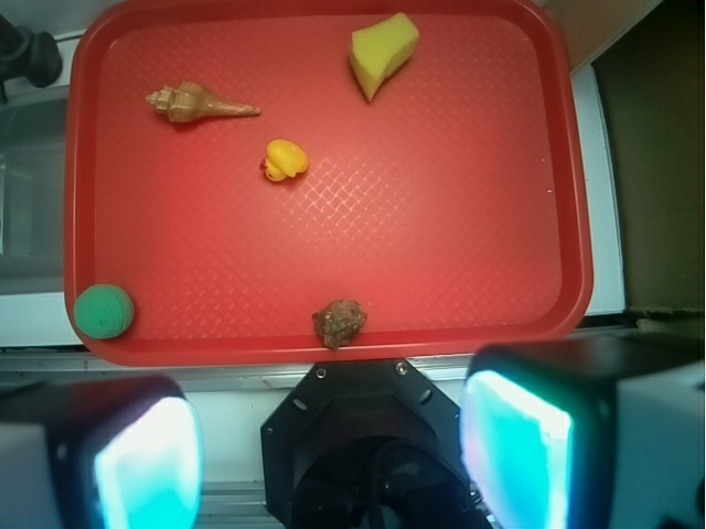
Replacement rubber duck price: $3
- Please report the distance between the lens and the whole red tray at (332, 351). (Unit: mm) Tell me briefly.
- The camera is 263 mm from the whole red tray at (332, 351).
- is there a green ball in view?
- Yes, there's a green ball in view.
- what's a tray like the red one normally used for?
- It's normally used for carrying food or other items.
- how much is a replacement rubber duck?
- $3
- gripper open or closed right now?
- It's open.
